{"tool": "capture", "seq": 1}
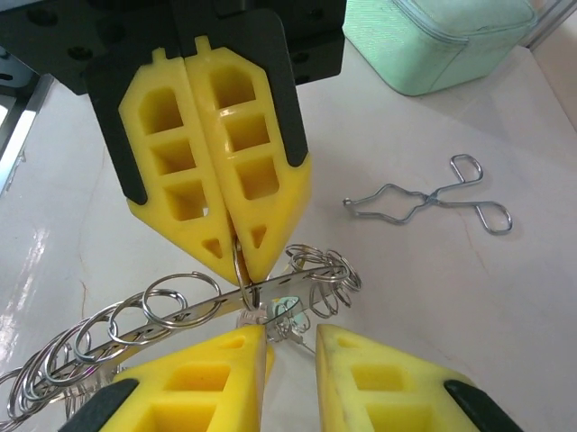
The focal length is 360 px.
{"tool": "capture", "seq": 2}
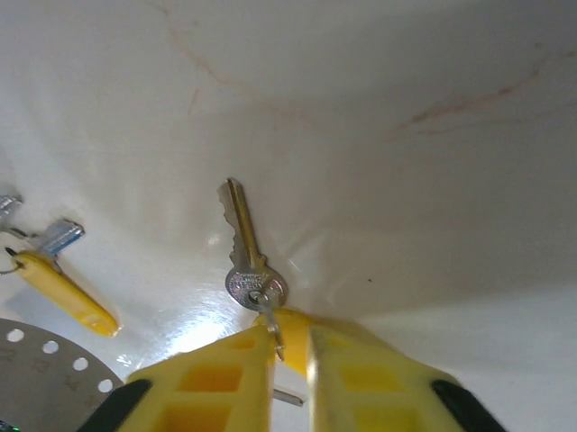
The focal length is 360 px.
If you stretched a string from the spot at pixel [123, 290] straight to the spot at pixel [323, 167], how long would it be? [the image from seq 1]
around 0.208 m
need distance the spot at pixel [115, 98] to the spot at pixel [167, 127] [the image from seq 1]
around 0.015 m
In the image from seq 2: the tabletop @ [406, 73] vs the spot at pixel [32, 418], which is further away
the spot at pixel [32, 418]
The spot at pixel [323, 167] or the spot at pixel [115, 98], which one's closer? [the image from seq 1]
the spot at pixel [115, 98]
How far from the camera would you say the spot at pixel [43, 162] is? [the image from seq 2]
around 0.097 m
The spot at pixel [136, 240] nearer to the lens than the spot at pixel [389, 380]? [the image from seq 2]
nope
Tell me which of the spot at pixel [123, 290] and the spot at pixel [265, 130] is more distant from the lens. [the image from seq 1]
the spot at pixel [123, 290]
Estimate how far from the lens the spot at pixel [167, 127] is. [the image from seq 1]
around 0.102 m
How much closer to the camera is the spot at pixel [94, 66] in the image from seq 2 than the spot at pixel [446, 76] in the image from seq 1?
0.381 m
